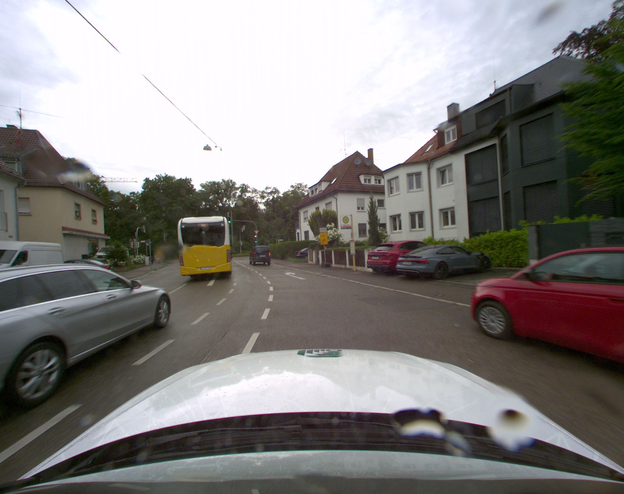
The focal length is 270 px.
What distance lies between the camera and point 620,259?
10.3ft

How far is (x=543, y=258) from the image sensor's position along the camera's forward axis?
390 cm

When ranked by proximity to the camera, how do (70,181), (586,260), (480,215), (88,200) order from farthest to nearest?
(88,200)
(70,181)
(480,215)
(586,260)

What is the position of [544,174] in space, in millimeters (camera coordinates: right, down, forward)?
(11045, -3381, 12717)

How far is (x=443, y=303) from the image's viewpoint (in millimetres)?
7156

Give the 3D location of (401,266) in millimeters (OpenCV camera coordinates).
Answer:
(3860, 838, 11572)

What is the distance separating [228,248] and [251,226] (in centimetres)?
5494

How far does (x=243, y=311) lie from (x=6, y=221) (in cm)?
2070

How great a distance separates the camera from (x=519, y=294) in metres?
4.07

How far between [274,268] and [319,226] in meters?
5.48

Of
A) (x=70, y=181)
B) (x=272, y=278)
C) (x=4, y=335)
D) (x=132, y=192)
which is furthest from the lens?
(x=132, y=192)

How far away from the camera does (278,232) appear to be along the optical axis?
70027 millimetres

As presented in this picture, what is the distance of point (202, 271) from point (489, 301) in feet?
42.1

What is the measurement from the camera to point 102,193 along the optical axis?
59698 mm

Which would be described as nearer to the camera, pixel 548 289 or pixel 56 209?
pixel 548 289

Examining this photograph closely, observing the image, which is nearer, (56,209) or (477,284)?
(477,284)

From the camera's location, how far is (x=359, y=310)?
6.59 meters

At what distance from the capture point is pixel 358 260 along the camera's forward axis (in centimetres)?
1672

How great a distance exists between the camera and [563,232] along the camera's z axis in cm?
701

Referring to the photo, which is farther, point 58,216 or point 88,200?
point 88,200

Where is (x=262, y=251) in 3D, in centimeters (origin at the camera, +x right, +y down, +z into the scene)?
(-448, 43, 2527)

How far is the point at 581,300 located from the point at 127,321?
6480mm

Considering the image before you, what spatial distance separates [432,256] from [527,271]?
7.36m
